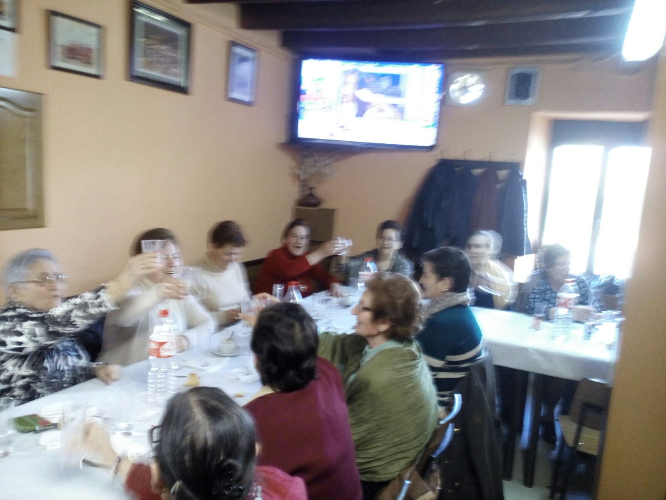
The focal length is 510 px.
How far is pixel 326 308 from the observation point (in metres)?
3.05

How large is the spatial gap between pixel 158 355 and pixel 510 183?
3.67 metres

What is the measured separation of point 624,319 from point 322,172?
3.74m

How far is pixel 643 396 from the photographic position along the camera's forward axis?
1738 mm

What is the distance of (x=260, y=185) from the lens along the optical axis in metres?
4.57

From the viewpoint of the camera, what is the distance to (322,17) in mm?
3666

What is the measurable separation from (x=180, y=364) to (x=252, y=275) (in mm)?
2527

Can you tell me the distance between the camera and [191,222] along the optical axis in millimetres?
3732

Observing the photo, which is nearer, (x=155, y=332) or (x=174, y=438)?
(x=174, y=438)

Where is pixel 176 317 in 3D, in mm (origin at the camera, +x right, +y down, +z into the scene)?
(-751, 325, 2430)

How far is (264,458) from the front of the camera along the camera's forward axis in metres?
1.24

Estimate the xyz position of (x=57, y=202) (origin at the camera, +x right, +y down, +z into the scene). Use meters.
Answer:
(-1.48, -0.25, 2.72)

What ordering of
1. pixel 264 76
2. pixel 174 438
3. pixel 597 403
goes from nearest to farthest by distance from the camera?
pixel 174 438, pixel 597 403, pixel 264 76

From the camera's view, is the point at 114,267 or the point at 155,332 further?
the point at 114,267

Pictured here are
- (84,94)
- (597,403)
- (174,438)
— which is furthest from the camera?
(84,94)

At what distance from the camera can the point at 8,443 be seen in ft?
4.43

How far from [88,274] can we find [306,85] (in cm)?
258

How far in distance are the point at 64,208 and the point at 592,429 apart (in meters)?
2.95

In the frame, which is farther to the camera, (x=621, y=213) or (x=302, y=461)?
(x=621, y=213)

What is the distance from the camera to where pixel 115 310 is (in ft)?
6.96

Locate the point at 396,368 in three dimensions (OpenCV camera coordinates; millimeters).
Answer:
(206, 389, 1655)

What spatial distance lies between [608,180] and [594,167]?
18 centimetres

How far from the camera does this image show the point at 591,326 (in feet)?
9.50
